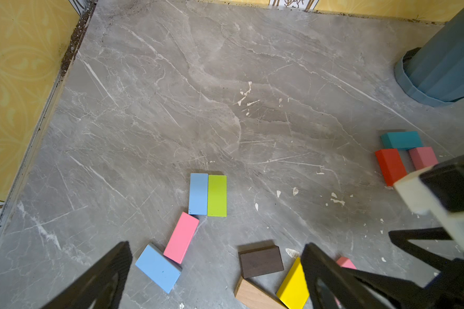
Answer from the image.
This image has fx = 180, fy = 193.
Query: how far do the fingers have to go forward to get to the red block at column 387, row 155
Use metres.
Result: 0.214
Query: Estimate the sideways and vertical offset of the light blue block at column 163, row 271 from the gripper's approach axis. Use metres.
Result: 0.069 to the left / 0.159 down
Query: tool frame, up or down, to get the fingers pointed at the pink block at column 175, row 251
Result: down
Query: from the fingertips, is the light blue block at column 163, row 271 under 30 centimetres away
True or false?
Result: true
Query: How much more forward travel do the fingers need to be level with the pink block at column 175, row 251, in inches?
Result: 4.0
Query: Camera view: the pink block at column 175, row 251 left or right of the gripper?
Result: left
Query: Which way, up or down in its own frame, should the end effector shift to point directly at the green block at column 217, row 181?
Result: down
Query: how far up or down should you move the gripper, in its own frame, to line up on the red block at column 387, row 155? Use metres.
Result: 0.059 down
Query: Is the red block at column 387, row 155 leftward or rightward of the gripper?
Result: right
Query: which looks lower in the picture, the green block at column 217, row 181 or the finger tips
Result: the finger tips
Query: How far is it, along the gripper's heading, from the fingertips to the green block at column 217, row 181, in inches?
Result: 6.8
